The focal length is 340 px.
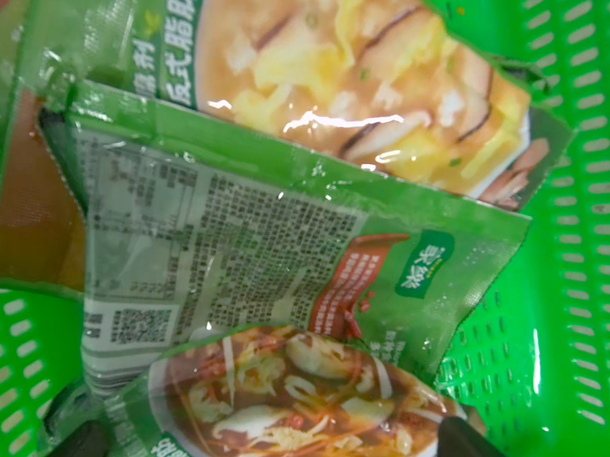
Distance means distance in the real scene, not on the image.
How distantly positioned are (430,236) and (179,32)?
8.8cm

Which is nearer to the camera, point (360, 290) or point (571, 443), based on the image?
point (360, 290)

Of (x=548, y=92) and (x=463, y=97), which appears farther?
(x=548, y=92)

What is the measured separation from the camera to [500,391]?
169mm

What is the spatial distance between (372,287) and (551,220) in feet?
0.29

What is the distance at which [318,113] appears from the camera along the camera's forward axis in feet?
0.30

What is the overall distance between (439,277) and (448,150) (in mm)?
42

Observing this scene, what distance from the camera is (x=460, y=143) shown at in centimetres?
10.6

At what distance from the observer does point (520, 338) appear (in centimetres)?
16.9

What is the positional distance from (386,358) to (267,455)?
57 millimetres

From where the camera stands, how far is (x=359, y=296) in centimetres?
11.9

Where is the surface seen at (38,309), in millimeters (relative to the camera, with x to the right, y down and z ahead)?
(-94, 27, 112)

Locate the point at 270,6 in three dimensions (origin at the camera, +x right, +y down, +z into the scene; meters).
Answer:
(-0.008, -0.048, 0.081)

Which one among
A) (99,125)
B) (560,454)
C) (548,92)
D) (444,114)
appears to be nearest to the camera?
(99,125)

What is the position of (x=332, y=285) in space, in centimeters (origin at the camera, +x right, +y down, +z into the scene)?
(0.8, 1.7, 11.2)

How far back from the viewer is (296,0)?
0.269 feet

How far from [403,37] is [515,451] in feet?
0.59

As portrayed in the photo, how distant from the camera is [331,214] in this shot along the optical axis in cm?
9.6

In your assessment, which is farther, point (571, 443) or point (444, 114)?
point (571, 443)

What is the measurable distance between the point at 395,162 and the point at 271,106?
38 millimetres

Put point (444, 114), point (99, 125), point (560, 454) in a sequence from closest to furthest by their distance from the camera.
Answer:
1. point (99, 125)
2. point (444, 114)
3. point (560, 454)

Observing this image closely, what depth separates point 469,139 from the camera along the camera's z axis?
10.7 cm

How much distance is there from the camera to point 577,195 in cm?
14.5
